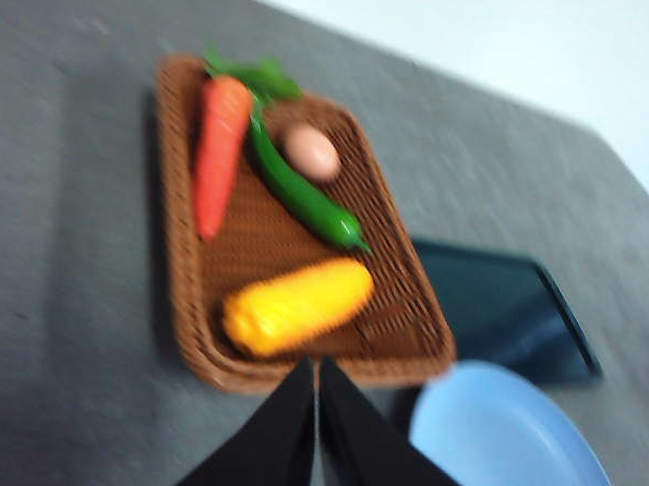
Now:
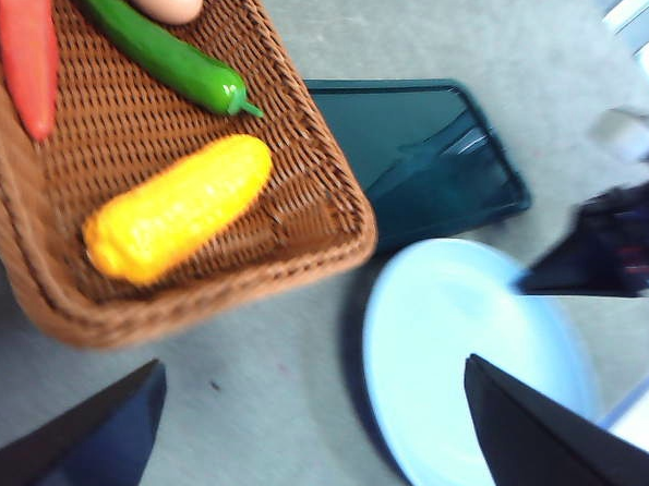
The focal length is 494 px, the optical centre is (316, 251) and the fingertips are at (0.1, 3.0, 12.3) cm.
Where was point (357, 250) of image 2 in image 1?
[436, 364]
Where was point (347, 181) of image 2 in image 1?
[434, 311]
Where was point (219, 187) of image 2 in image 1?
[331, 294]
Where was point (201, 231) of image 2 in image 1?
[312, 325]
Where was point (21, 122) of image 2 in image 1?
[196, 225]
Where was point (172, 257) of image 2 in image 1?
[286, 339]
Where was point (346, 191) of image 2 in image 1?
[432, 319]
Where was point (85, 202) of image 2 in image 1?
[225, 288]
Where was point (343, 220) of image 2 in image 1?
[426, 342]
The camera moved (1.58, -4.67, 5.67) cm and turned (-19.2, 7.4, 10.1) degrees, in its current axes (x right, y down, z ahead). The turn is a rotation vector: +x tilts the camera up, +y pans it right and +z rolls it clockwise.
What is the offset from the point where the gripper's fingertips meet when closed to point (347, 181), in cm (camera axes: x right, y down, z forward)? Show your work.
Same point in image 1: (434, 311)
Lens distortion: small
With the camera's turn undone = (434, 311) rotated by (19.2, -7.4, -10.1) degrees = (364, 128)
Shift in y = 128 - 181 = -53 px
Pixels from centre = 128 - 251 = -123 px
Depth = (focal length * move down - pixels from centre * move ahead) / shift = (494 * (-4.67) - (-123) * 5.67) / (-53) = (-2306.98 - (-697.41)) / (-53) = -1609.57 / (-53) = 30.4 cm
Right of the camera = (x - centre x) * depth / focal length = (347 - 316) * 30.4 / 494 = 1.9 cm
Down from the camera = (y - centre y) * depth / focal length = (181 - 251) * 30.4 / 494 = -4.3 cm
From the fingertips = (right, down, depth) - fingertips = (1.9, -4.3, 30.4) - (0.1, 3.0, 12.3) = (1.8, -7.3, 18.1) cm
Between the fingers? no
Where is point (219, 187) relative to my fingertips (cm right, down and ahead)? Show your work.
Same point in image 1: (331, 294)
Lens distortion: small
With the camera's turn undone = (331, 294) rotated by (19.2, -7.4, -10.1) degrees = (259, 129)
Shift in y = 129 - 187 = -58 px
Pixels from centre = 129 - 251 = -122 px
Depth = (focal length * move down - pixels from centre * move ahead) / shift = (494 * (-4.67) - (-122) * 5.67) / (-58) = (-2306.98 - (-691.74)) / (-58) = -1615.24 / (-58) = 27.8 cm
Right of the camera = (x - centre x) * depth / focal length = (219 - 316) * 27.8 / 494 = -5.5 cm
Down from the camera = (y - centre y) * depth / focal length = (187 - 251) * 27.8 / 494 = -3.6 cm
From the fingertips = (right, down, depth) - fingertips = (-5.5, -3.6, 27.8) - (0.1, 3.0, 12.3) = (-5.6, -6.6, 15.5) cm
Between the fingers? no
